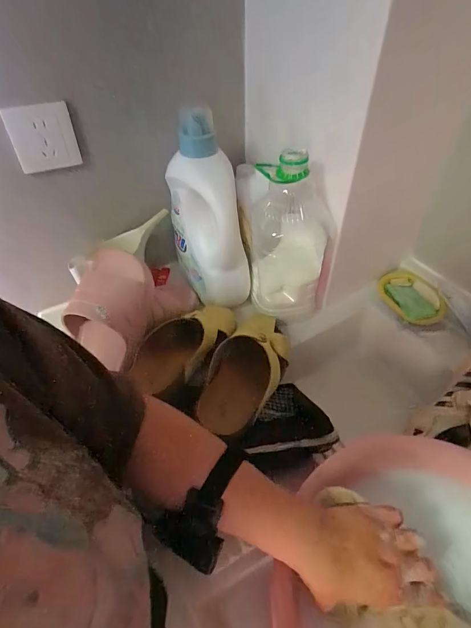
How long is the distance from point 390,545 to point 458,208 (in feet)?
2.417

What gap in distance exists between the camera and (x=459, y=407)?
1.733 ft

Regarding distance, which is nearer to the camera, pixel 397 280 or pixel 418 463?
pixel 418 463

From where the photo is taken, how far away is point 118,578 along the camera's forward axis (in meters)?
0.215

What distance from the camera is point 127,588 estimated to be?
219 millimetres

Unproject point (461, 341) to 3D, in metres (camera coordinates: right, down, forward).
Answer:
(0.398, 0.049, 0.632)

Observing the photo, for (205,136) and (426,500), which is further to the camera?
(205,136)

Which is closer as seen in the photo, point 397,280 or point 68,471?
point 68,471

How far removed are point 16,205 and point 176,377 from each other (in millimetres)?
373

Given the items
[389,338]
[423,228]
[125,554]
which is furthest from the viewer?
[423,228]

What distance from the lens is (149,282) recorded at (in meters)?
0.569

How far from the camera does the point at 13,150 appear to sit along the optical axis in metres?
0.518

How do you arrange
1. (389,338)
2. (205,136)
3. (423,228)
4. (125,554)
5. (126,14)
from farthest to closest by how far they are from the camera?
(423,228)
(389,338)
(205,136)
(126,14)
(125,554)

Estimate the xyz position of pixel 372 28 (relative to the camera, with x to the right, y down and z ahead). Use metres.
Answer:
(0.117, -0.243, 0.304)

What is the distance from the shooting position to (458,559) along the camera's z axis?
435 mm

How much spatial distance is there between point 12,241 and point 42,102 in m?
0.229

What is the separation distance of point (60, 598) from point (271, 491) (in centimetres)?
22.0

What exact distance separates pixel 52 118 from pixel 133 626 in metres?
0.570

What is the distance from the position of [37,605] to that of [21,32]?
570mm

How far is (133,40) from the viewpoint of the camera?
0.388 m

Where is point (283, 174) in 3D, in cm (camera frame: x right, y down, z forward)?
(6.4, -18.8, 48.2)

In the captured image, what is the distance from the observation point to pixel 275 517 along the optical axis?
342mm

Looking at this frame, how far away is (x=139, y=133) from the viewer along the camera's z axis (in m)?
0.593
